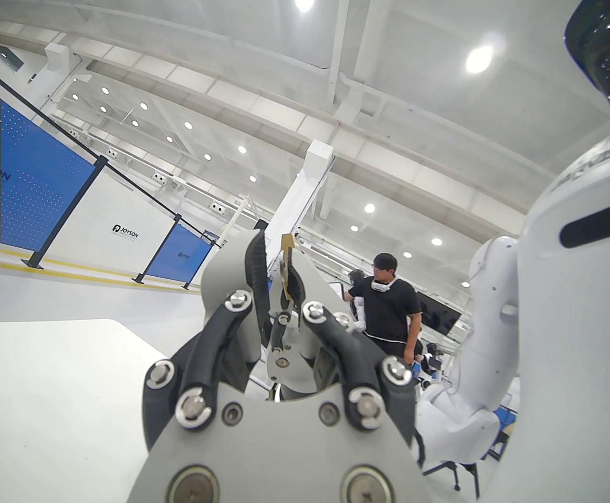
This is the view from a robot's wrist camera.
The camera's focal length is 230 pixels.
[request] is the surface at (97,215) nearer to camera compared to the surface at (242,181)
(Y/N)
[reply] Y.
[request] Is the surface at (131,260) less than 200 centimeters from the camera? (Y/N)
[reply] N.
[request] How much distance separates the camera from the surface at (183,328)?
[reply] About 261 centimeters from the camera.
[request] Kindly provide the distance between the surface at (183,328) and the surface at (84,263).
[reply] I get 128 centimeters.
